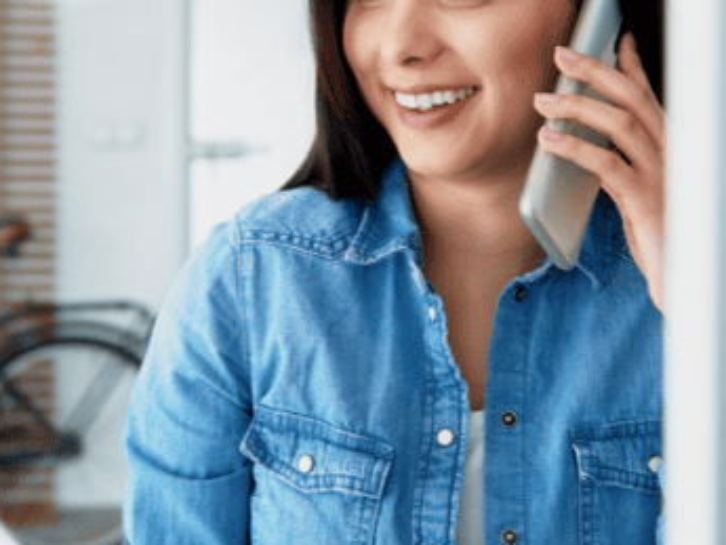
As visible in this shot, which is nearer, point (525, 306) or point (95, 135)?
point (525, 306)

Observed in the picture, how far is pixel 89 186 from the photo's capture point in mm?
3835

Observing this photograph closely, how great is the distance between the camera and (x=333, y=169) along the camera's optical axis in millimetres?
1019

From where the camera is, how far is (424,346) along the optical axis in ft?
3.07

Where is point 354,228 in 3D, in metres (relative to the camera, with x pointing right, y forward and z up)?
(-0.01, 0.97, 0.04)

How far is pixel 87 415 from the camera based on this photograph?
3761mm

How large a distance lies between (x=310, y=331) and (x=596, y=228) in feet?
0.82

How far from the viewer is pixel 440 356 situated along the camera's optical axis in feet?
3.04

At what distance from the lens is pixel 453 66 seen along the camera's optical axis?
3.05ft

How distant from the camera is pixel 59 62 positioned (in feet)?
12.4

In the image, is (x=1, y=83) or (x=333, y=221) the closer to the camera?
(x=333, y=221)

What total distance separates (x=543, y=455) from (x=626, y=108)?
0.85 feet

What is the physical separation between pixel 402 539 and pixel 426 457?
63 mm

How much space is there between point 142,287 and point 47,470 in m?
0.67

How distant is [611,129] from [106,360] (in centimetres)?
310

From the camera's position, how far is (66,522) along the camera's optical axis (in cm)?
378

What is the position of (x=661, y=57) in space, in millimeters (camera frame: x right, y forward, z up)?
(229, 969, 167)

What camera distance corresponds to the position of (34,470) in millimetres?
3683

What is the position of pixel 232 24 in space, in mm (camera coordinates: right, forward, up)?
(-443, 4054, 847)

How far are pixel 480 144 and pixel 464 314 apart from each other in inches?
5.6

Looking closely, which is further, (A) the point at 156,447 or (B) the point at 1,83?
(B) the point at 1,83
